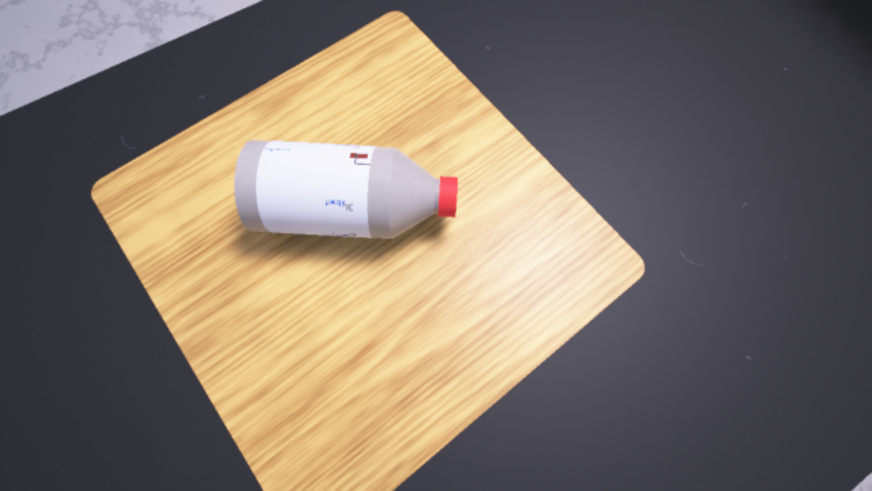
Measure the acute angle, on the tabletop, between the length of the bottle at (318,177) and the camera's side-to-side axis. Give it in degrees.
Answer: 3
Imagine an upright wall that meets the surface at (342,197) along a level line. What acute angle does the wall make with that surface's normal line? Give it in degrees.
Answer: 33
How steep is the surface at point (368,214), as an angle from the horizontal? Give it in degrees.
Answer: 53
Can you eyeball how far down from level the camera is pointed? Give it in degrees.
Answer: 71
